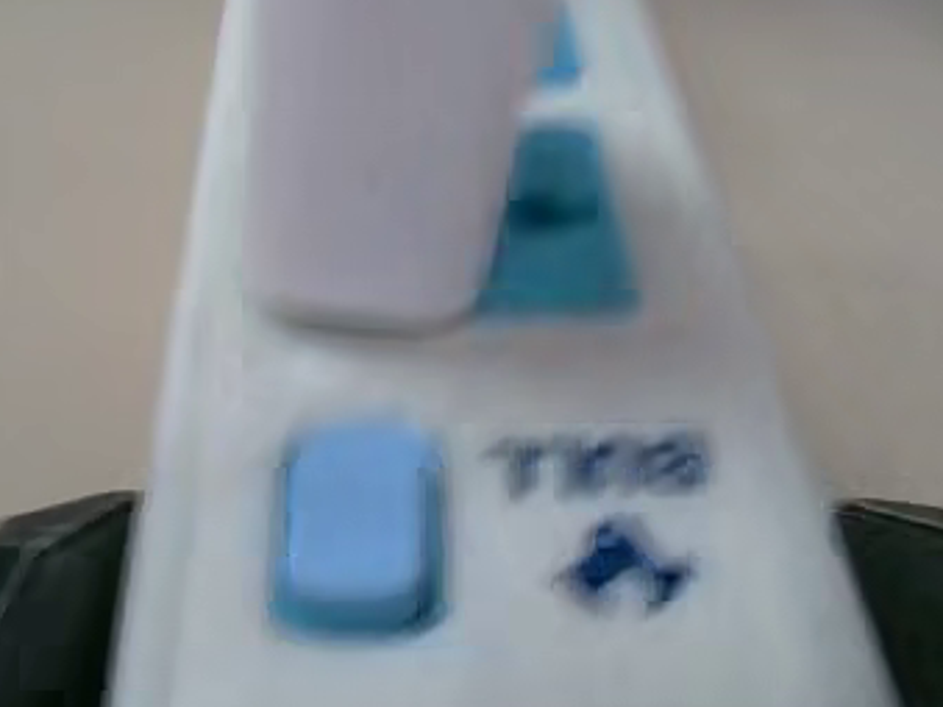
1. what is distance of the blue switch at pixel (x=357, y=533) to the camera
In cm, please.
about 8 cm
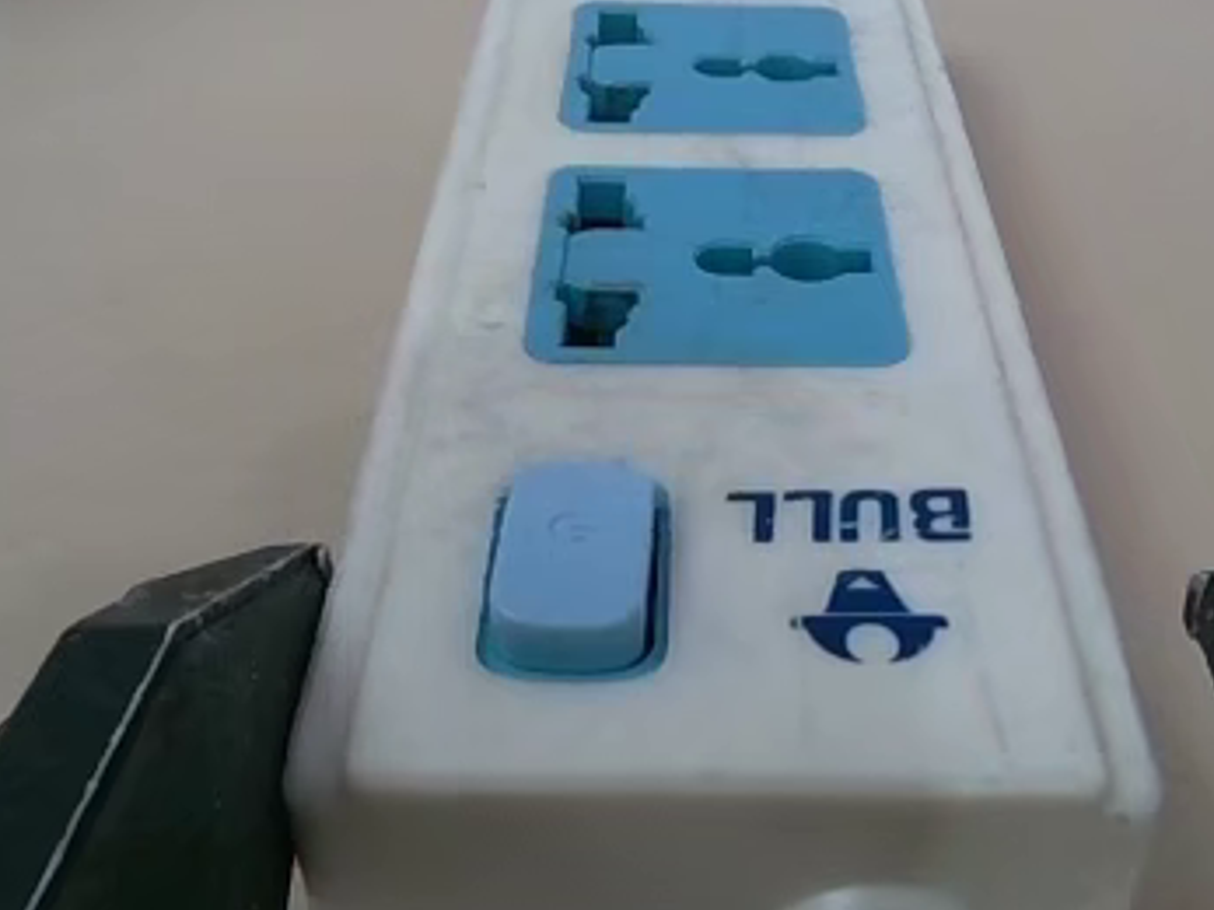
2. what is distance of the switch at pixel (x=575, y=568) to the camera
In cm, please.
about 9 cm
